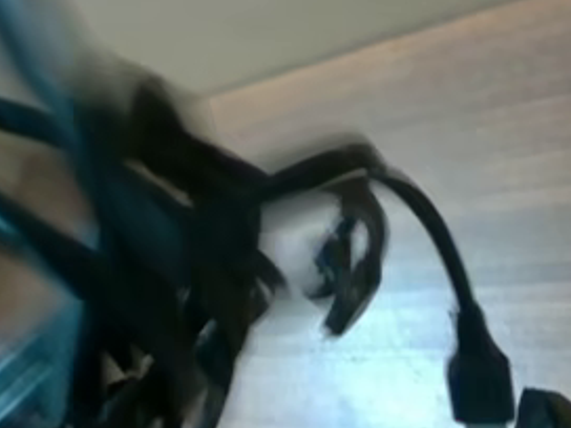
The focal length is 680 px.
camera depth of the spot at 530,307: 42.0cm
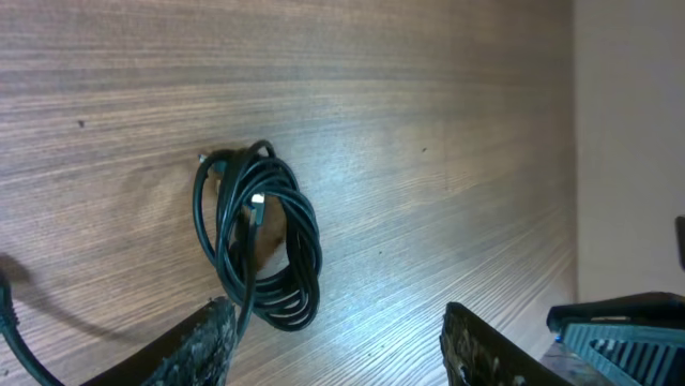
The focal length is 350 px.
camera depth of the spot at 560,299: 73.7cm
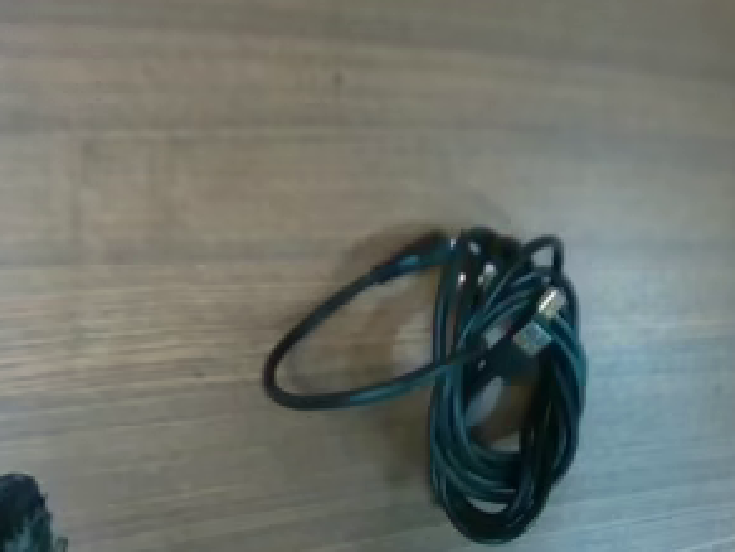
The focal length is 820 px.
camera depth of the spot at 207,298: 35.8cm
